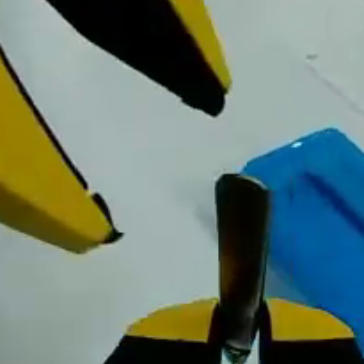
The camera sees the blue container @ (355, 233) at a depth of 12 in.
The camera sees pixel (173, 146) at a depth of 13 in.
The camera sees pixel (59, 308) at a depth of 9 in.
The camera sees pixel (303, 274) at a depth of 10 in.
